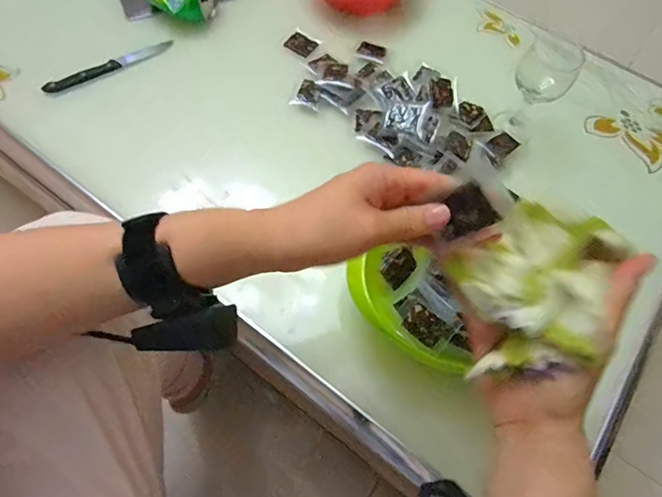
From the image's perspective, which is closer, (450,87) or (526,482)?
(526,482)

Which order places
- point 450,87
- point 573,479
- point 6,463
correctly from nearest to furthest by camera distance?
point 573,479 → point 6,463 → point 450,87

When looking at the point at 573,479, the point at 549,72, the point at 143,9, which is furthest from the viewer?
the point at 143,9

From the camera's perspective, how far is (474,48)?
28.37 inches

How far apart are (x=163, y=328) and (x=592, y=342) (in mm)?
268

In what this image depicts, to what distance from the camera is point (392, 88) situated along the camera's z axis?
2.004 ft

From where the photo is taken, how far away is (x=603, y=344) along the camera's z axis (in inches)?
9.70

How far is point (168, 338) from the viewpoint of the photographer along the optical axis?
302mm

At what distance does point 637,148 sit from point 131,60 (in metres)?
0.75

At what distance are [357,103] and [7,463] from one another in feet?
1.79

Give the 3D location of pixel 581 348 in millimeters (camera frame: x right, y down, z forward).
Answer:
(142, 56, 245)

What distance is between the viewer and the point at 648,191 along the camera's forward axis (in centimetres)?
59.3

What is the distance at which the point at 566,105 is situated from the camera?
2.116 feet

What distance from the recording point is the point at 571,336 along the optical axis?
0.814 feet

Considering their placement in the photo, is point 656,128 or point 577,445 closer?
point 577,445

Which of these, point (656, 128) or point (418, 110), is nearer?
point (418, 110)

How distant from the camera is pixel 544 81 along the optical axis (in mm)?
547

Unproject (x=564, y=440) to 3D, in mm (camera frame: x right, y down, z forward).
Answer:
(140, 115, 259)

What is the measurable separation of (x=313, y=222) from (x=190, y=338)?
12.3 centimetres

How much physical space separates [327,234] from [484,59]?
0.60 metres

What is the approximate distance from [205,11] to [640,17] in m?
1.78

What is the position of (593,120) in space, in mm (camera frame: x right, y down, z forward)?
(389, -189, 640)

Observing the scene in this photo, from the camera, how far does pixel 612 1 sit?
1.68 metres
